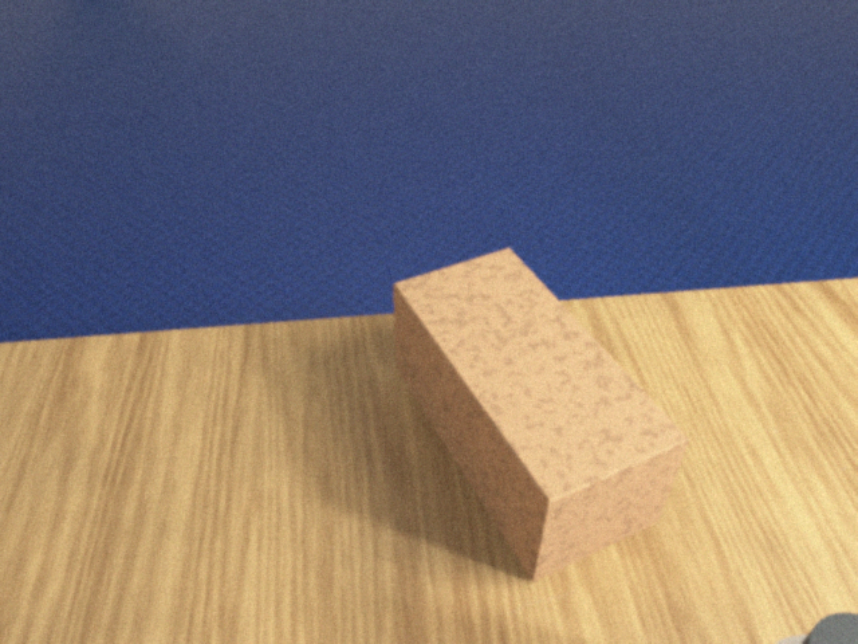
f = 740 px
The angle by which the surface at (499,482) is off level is 90 degrees.
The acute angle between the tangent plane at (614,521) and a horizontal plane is 90 degrees.
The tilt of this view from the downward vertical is 47 degrees.
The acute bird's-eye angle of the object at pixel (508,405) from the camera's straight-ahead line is 26 degrees.
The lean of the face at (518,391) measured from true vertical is 90 degrees.
